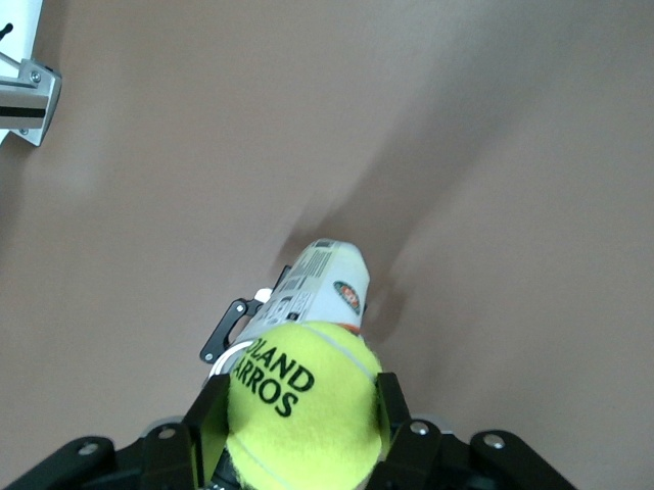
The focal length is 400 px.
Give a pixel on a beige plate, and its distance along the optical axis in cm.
No beige plate visible
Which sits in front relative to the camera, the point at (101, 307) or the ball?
The ball
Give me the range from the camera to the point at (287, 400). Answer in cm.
Approx. 13.6 centimeters
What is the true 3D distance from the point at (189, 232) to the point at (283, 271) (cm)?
Approx. 11.8 centimeters
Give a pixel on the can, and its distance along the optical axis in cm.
(318, 287), 27.0 centimeters
